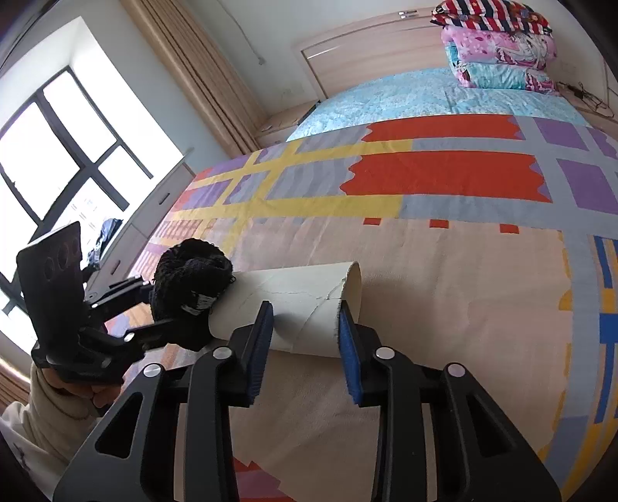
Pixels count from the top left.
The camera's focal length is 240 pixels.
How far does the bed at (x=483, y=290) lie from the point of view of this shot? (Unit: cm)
10.3
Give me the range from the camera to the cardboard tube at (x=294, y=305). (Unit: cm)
11.9
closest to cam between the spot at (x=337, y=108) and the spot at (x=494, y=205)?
spot at (x=494, y=205)
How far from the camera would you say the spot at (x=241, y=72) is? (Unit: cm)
158.8
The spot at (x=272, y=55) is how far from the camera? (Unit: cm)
138.5
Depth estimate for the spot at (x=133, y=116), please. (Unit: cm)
123.4
